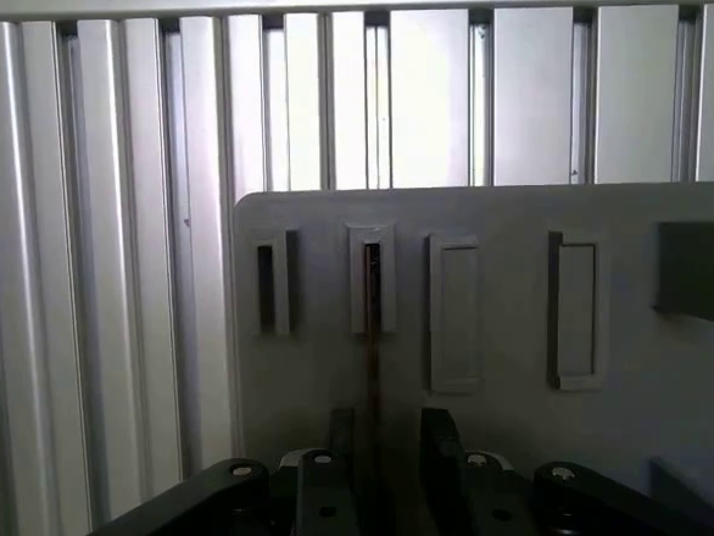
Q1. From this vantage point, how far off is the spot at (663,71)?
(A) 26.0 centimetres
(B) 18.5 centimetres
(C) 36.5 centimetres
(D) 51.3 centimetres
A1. (B)

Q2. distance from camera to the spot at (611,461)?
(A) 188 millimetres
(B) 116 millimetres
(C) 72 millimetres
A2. (A)

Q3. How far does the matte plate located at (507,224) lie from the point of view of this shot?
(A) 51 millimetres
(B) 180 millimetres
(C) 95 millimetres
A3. (B)

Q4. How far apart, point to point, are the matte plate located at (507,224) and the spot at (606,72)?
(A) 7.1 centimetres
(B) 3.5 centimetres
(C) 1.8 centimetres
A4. (A)

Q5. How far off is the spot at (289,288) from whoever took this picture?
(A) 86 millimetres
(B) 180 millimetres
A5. (B)

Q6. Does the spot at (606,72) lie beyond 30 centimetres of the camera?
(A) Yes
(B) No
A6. (B)

